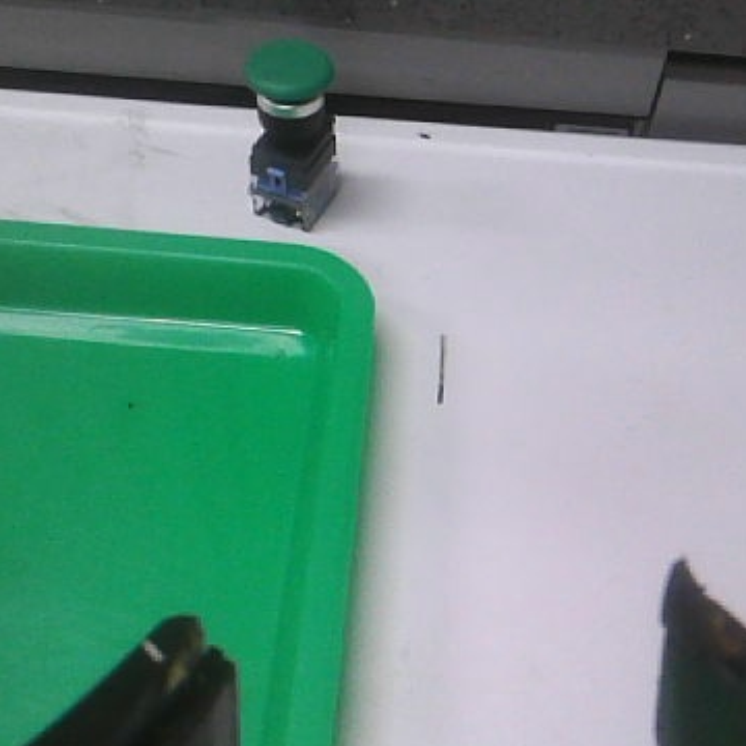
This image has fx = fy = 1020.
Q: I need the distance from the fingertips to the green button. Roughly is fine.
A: 36 centimetres
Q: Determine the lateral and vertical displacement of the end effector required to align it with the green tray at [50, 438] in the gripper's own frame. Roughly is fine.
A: 15 centimetres to the left, 8 centimetres down
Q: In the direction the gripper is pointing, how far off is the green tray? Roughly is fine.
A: 26 centimetres
